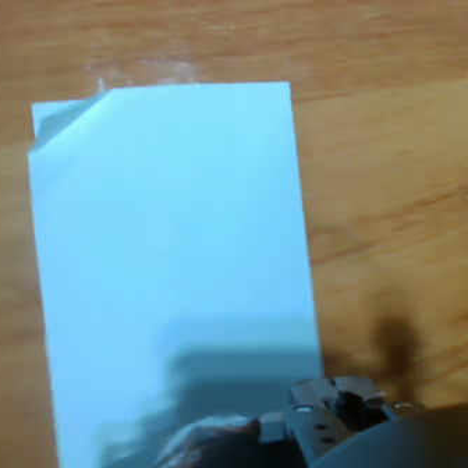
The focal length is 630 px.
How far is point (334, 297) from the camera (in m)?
0.368
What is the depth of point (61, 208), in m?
0.354
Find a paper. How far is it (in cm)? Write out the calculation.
Position in the image: (172, 231)
Edge pixels: (42, 291), (306, 261)
Size in the image = sqrt((306 - 42)**2 + (291 - 261)**2) = 266 px
Real size ~ 15.1 cm
Distance from the camera = focal length * real size / size in the image = 630 * 15.1 / 266 = 35.8 cm
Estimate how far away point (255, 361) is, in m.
0.362
